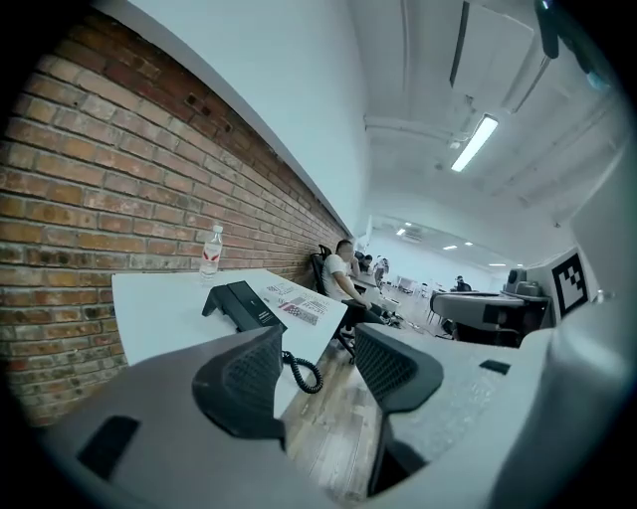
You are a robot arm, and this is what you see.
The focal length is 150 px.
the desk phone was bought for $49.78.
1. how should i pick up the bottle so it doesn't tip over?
grip it gently around the middle and lift straight up
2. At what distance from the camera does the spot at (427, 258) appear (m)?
4.14 m
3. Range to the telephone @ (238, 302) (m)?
0.33 m
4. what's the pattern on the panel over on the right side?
black and white blocky squares
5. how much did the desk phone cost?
the desk phone cost $49.78.
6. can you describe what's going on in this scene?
it's a fisheye view of a bright office-like room with a brick wall on the left and a white table holding a clear bottle, a black phone with a coiled cord and some printed paper. a person in a white shirt is sitting by the wall, with more people and furniture further back. two dark gripper fingers reach in from the bottom.
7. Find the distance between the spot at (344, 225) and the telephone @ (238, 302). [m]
2.07 m
